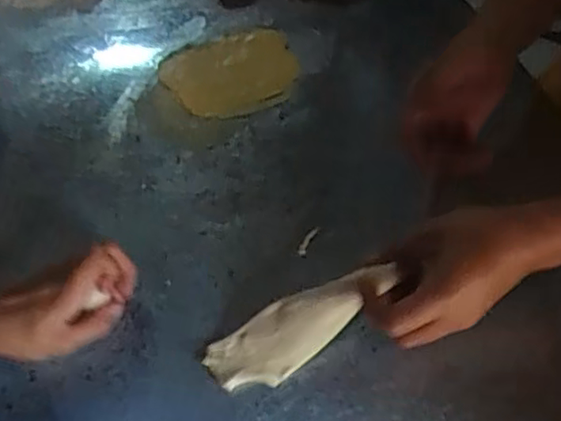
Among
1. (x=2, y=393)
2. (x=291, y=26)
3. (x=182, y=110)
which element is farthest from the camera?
(x=291, y=26)

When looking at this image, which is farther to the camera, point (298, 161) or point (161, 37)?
point (161, 37)

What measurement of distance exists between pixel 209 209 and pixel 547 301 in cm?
32.8

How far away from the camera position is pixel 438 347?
1.816 feet

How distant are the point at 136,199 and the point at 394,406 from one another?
12.41 inches

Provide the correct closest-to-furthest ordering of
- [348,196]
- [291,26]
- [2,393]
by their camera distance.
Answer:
[2,393]
[348,196]
[291,26]

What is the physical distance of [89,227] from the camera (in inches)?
24.40

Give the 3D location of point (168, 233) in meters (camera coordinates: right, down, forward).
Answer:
(-0.108, 0.022, 0.612)

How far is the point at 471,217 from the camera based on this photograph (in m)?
0.47

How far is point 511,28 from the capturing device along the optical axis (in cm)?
76.0

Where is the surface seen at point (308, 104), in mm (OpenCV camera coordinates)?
(31, -113, 680)

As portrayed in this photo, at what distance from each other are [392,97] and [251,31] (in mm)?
191

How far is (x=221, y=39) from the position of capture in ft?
2.39

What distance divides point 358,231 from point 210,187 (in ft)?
0.51

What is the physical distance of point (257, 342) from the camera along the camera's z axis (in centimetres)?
53.3

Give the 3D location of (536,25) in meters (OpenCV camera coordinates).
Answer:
(0.299, -0.215, 0.738)

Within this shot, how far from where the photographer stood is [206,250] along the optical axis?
601mm

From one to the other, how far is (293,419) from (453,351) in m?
0.15

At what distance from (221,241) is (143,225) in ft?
0.26

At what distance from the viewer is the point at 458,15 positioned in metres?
0.76

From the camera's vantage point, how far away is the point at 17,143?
676 mm

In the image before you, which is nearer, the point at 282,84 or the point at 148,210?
the point at 148,210
